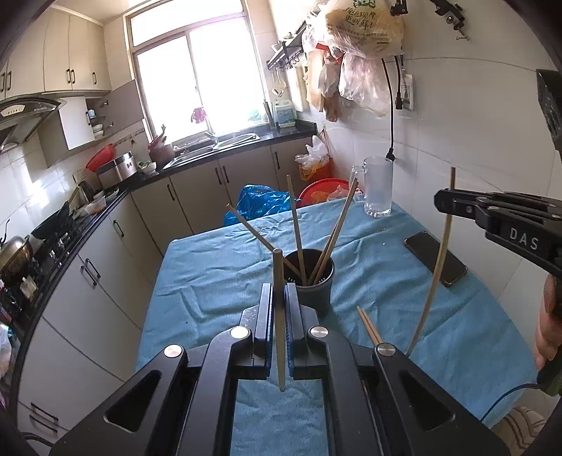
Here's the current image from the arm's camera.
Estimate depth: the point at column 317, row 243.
51.1 cm or so.
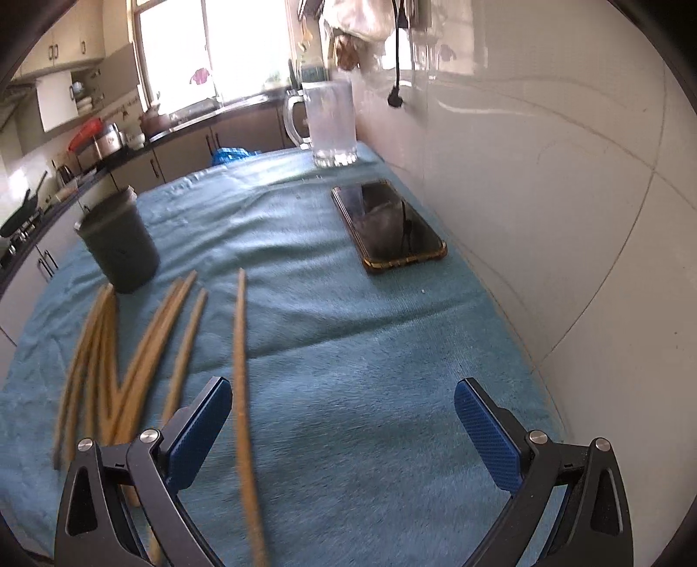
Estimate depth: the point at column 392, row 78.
50.6 cm or so.
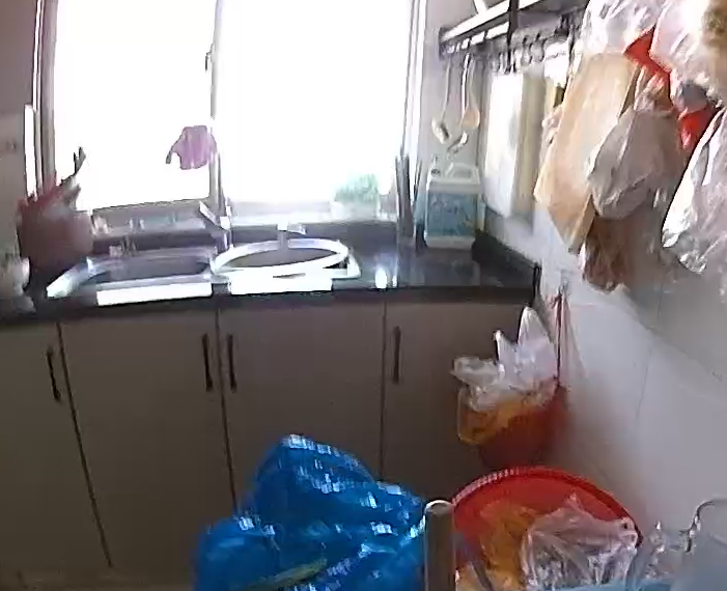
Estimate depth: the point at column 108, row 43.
177.7 cm or so.
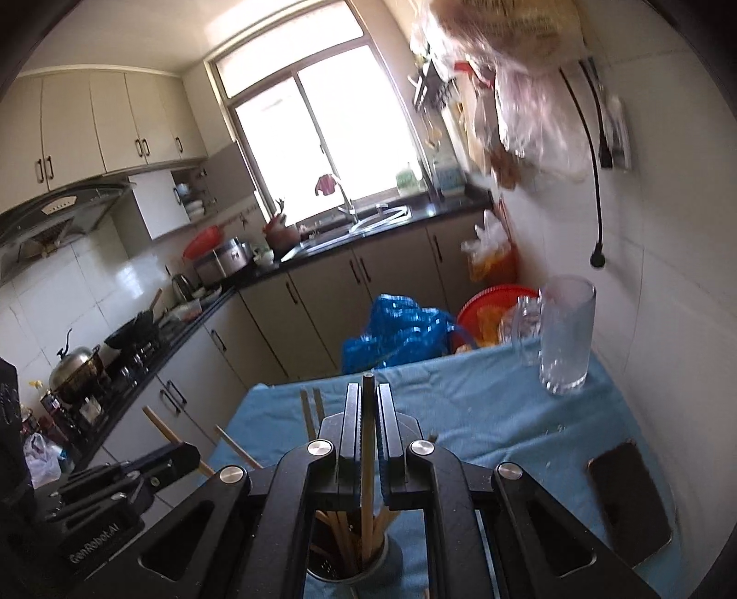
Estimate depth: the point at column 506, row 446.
30.2 cm or so.
